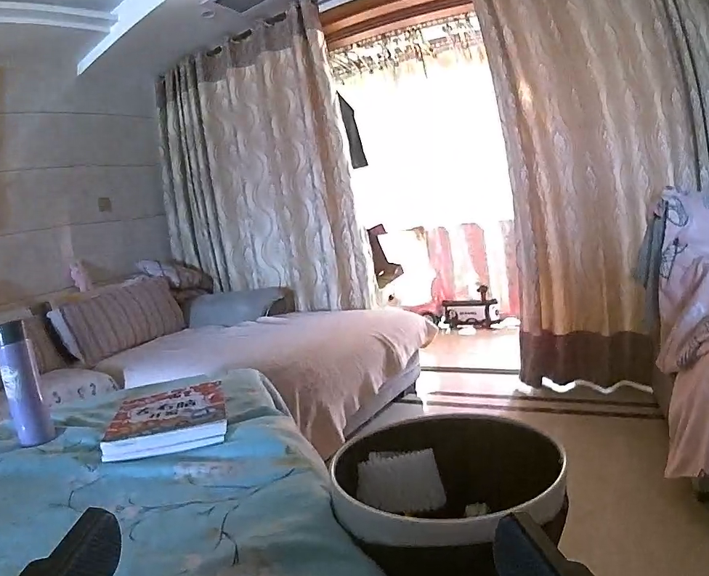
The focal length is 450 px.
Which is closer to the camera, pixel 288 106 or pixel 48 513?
pixel 48 513

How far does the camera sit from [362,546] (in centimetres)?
27.3

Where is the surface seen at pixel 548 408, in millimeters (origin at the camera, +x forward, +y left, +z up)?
(1654, -798, -451)

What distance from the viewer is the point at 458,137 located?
3.057 metres

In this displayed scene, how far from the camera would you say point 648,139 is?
1558 millimetres

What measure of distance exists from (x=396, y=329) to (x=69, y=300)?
171.9 centimetres

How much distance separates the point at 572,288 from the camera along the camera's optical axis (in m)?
1.815

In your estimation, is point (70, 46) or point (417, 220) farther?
point (417, 220)

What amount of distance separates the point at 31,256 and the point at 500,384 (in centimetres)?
259.4

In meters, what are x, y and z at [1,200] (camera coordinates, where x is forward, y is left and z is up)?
(1.909, 1.916, 0.618)

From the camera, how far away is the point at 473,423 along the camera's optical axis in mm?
424

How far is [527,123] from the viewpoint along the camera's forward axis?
1761 mm

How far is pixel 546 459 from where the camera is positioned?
1.132 ft

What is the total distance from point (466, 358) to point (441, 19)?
6.917 feet

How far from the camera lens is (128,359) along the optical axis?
178.4 centimetres

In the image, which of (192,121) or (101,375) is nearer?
(101,375)

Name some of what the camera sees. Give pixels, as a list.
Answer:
- bin (448, 487)

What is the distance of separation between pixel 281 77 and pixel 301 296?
4.225 ft
